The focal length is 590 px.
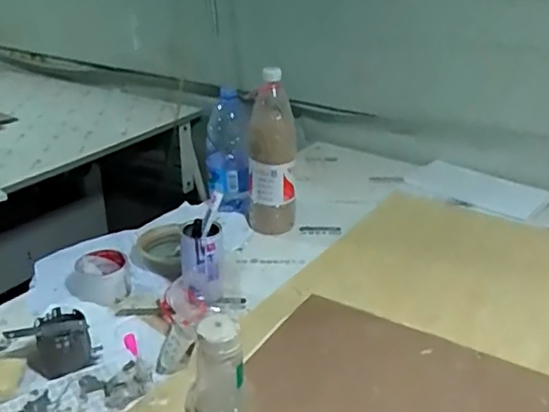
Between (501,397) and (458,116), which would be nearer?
(501,397)

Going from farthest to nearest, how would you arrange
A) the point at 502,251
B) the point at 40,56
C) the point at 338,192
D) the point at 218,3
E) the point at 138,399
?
1. the point at 40,56
2. the point at 218,3
3. the point at 338,192
4. the point at 502,251
5. the point at 138,399

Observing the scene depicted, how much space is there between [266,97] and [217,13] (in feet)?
2.45

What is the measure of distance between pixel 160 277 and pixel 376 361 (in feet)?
1.30

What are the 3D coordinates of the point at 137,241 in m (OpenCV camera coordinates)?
(-0.256, 0.067, 1.091)

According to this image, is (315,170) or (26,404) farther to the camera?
(315,170)

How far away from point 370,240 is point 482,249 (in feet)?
0.66

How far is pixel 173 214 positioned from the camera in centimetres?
117.6

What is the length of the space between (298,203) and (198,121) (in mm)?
563

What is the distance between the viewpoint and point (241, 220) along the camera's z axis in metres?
1.15

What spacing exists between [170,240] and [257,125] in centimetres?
25.9

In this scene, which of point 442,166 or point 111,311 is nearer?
point 111,311

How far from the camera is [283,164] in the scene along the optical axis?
3.432ft

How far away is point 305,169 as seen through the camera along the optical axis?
56.21 inches

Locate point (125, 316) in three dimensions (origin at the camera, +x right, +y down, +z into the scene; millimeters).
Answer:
(-224, 166, 882)

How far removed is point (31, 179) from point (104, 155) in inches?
12.50

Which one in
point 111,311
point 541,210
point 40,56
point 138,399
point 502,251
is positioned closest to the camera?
point 138,399

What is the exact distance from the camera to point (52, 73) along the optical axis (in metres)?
1.91

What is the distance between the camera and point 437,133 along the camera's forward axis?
59.19 inches

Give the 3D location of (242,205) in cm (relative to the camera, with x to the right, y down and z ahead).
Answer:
(-6.5, -0.1, 121.0)

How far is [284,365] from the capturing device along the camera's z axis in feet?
2.49

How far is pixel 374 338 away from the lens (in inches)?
32.52

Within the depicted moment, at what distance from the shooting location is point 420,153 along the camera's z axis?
1543 millimetres
